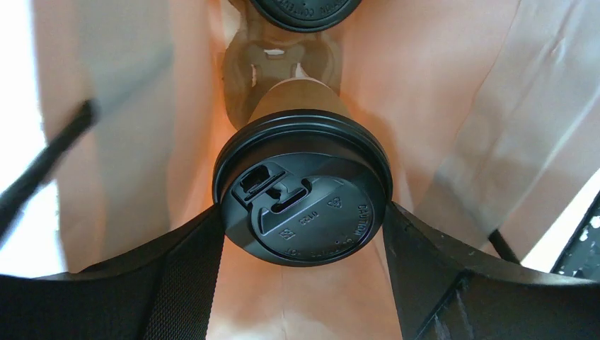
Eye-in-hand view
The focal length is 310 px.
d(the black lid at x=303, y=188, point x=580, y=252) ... 11.4 in
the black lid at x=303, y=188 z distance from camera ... 5.2 in
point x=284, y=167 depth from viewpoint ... 5.0 in
